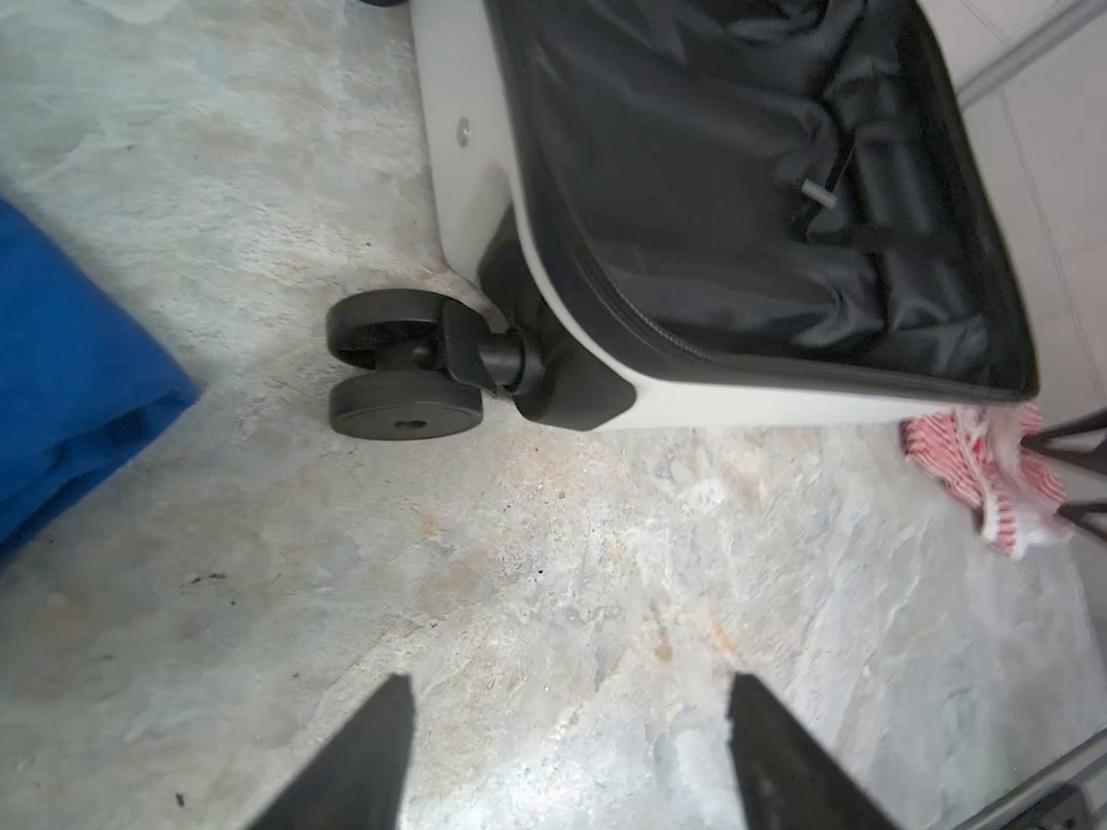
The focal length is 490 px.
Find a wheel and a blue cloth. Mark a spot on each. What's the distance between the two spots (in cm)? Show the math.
Wheel: pixel (387, 404), depth ≈ 17.0 cm
Blue cloth: pixel (36, 389), depth ≈ 13.9 cm
Gap across the image ≈ 8.8 cm
Depth gap = 17.0 - 13.9 = 3.1 cm
Total distance = √(gap across the image² + depth gap²) = √(8.8² + 3.1²) = 9.3 cm
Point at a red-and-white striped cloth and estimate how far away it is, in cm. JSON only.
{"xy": [962, 444], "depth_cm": 44.0}
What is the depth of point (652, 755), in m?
0.236
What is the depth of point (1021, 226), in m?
0.657
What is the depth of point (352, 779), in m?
0.067
